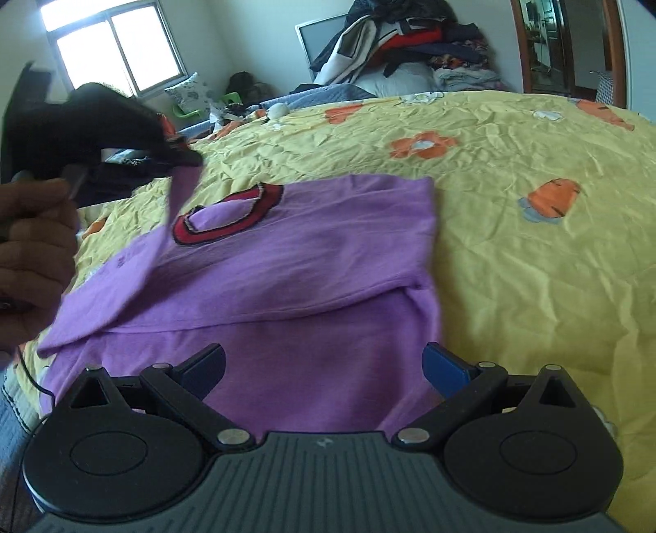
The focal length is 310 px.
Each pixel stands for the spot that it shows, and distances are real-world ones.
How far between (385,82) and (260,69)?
155.5 centimetres

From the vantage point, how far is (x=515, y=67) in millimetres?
1508

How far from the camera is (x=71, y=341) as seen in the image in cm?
28.1

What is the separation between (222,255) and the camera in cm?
30.9

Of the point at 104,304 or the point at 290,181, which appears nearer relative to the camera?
the point at 104,304

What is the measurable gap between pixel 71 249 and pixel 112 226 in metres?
0.511

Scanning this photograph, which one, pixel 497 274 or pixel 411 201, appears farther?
pixel 411 201

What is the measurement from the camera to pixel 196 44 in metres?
2.125

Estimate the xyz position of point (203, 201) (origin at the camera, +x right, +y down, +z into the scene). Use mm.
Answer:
(-192, -116, 450)

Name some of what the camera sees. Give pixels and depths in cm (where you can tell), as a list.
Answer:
- purple sleeve (163, 229)
- yellow flowered bedspread (512, 197): 24.9 cm
- purple sweater (286, 262): 26.0 cm
- window (115, 44)
- monitor (323, 39): 199.3 cm
- wooden doorway (570, 44)

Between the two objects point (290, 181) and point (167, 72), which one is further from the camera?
point (167, 72)

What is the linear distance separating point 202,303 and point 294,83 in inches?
113.45

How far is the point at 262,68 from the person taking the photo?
8.124 ft

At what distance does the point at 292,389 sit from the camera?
6.95 inches

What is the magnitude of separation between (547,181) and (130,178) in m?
0.404

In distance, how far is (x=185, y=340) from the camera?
0.777 ft

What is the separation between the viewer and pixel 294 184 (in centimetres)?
37.8

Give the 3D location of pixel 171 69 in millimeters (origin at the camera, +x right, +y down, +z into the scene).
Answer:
(-1355, -1818, 2015)
